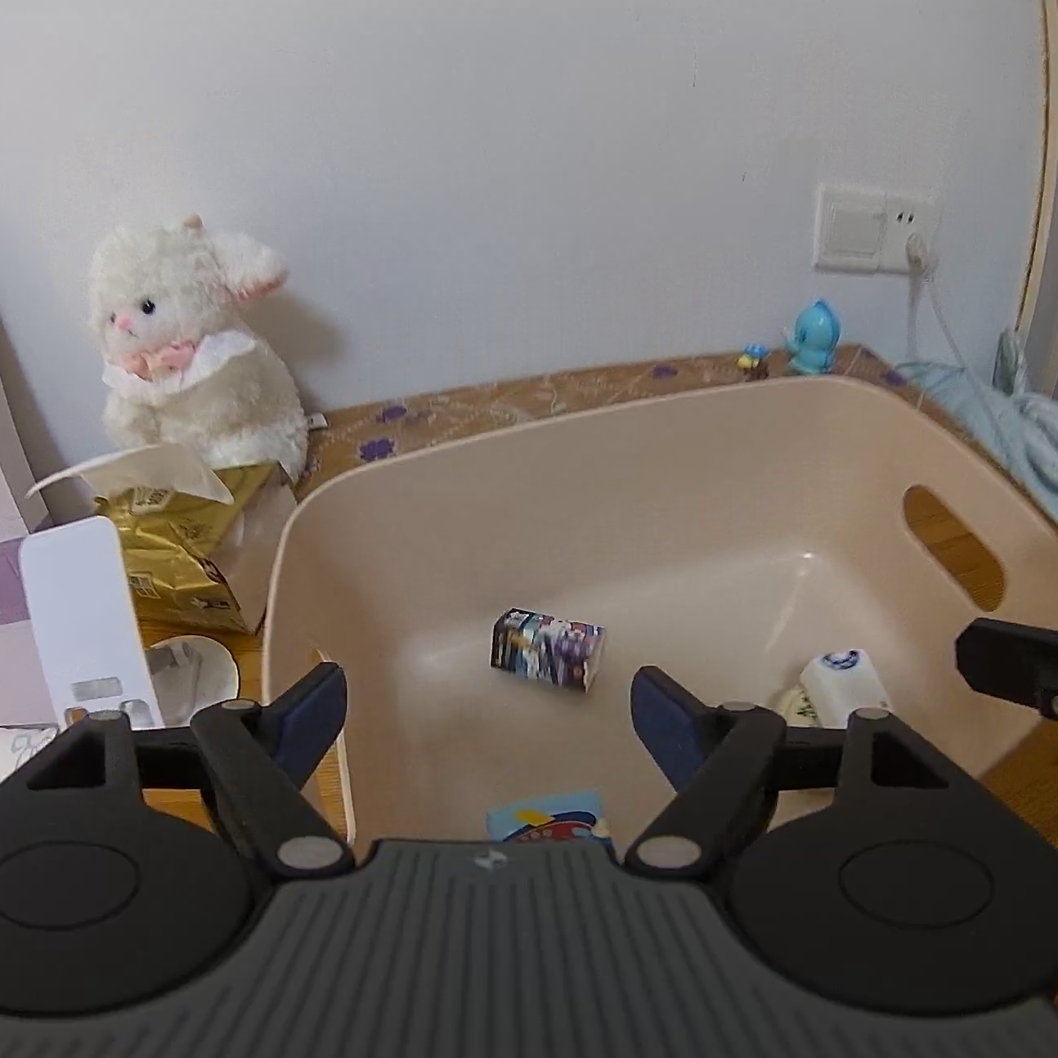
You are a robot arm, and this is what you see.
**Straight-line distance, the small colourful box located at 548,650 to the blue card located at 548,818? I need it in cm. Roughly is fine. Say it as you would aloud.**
eight centimetres

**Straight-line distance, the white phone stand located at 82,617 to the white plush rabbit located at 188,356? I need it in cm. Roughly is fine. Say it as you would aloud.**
twenty-one centimetres

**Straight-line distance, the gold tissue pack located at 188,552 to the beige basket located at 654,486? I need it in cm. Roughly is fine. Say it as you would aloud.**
twenty-five centimetres

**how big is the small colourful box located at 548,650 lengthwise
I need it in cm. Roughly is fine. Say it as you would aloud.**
five centimetres

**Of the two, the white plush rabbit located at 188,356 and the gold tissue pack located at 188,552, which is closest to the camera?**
the gold tissue pack

